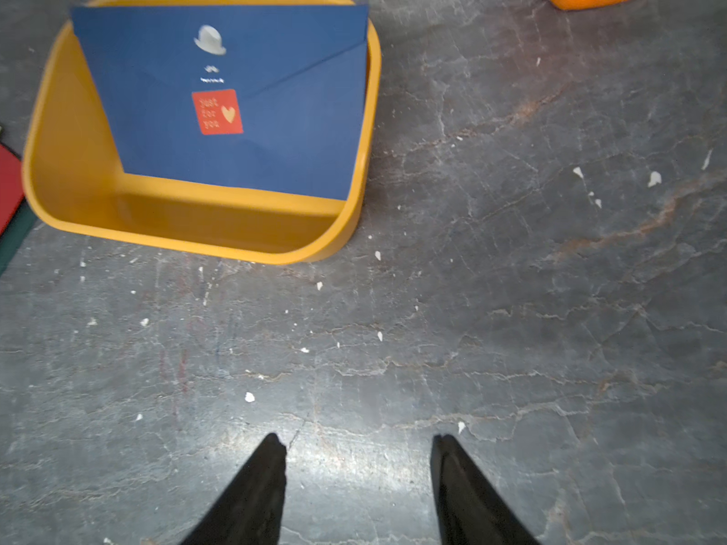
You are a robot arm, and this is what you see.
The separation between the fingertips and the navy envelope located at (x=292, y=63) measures 196 millimetres.
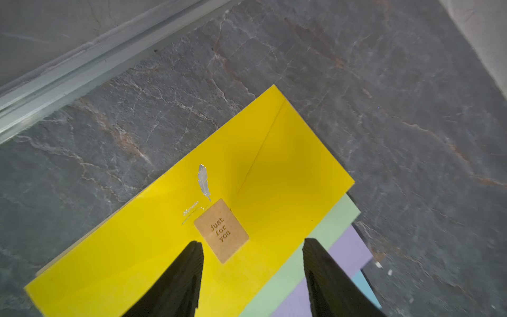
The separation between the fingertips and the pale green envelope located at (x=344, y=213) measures 105 millimetres.
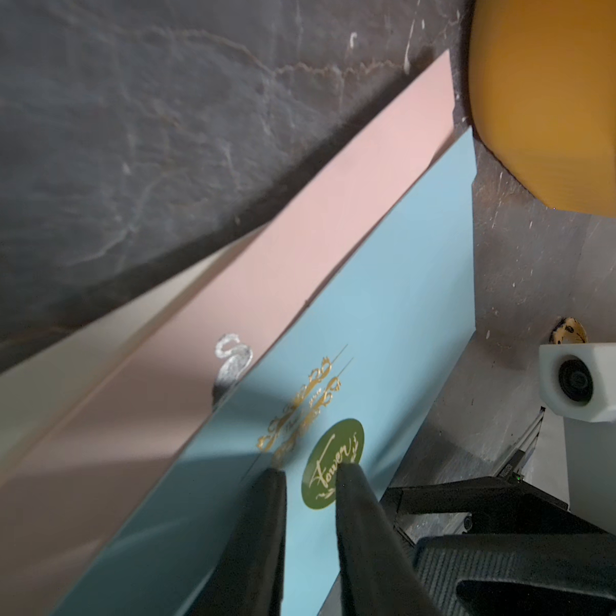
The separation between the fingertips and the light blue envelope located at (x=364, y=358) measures 42 millimetres.
